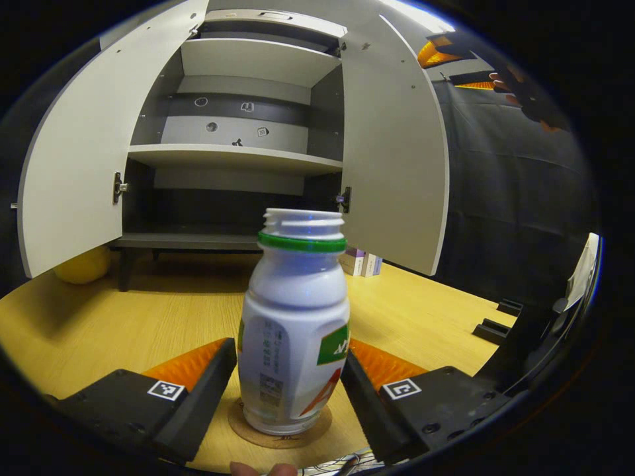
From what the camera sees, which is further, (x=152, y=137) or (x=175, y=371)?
(x=152, y=137)

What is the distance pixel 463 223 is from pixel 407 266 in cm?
78.0

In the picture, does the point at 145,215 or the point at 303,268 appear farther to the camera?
the point at 145,215

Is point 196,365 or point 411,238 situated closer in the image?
point 196,365

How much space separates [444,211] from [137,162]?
0.594 metres

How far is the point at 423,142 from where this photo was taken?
270 millimetres

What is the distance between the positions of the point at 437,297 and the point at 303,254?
55.7 centimetres

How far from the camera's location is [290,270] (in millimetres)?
86

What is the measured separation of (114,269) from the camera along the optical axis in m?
0.344

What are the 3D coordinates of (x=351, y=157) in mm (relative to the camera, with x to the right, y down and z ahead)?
(81, -202, 436)

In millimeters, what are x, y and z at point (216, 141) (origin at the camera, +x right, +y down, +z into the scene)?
(-304, -352, 550)

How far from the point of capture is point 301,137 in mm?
674

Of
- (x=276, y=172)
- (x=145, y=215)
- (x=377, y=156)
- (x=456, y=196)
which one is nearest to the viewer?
(x=377, y=156)

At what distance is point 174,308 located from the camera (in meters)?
0.287

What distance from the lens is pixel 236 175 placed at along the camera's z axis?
580 millimetres

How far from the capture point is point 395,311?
1.337ft

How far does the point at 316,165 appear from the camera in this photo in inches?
17.86

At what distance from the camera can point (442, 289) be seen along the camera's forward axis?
544 mm

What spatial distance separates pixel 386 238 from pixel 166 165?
559 millimetres

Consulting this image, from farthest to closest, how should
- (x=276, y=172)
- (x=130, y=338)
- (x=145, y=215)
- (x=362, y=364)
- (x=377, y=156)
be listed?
1. (x=276, y=172)
2. (x=145, y=215)
3. (x=377, y=156)
4. (x=130, y=338)
5. (x=362, y=364)

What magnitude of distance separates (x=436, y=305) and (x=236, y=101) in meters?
0.911

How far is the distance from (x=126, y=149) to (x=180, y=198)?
29.7 centimetres

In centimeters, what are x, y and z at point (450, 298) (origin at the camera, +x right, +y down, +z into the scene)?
(38.1, 18.3, 48.5)
